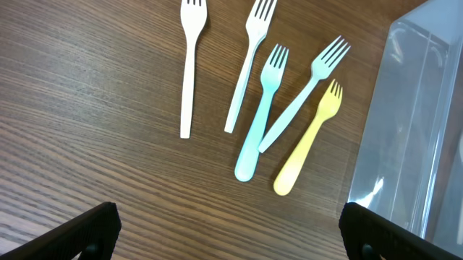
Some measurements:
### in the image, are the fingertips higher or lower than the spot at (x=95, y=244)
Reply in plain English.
In the image, the fingertips appear higher than the spot at (x=95, y=244).

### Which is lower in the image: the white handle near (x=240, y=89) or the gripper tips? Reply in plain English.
In the image, the gripper tips appear lower than the white handle near (x=240, y=89).

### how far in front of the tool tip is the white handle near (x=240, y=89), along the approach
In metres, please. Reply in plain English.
Along where the gripper points, the separation between its tips and the white handle near (x=240, y=89) is 0.186 m.

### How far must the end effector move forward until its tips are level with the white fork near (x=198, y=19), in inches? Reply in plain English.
Along the tool axis, the white fork near (x=198, y=19) sits beyond the tool tip by 8.0 in.

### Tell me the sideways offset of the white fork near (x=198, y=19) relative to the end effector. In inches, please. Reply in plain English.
Lining my fingers up with the white fork near (x=198, y=19) takes a sideways move of 1.4 in to the left.

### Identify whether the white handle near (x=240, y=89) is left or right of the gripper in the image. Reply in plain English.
Aligning the TCP with the white handle near (x=240, y=89) requires a shift to the right.

